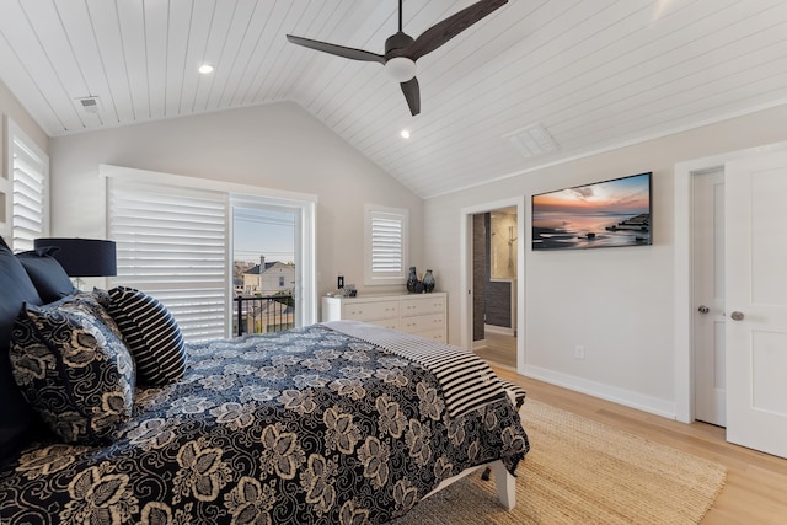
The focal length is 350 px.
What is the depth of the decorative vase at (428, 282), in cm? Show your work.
Edge pixels: (427, 269), (430, 292)
Physical size ~ 34.6 cm
Size in pixels = sqrt((430 - 427)**2 + (292 - 269)**2) = 23 px
Distance = focal length * physical size / size in pixels = 350 * 34.6 / 23 = 526.5 cm
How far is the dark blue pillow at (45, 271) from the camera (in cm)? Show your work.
Edge pixels: (36, 249), (58, 300)
Physical size ~ 24.5 cm
Size in pixels = sqrt((58 - 36)**2 + (300 - 249)**2) = 56 px
Distance = focal length * physical size / size in pixels = 350 * 24.5 / 56 = 153.1 cm
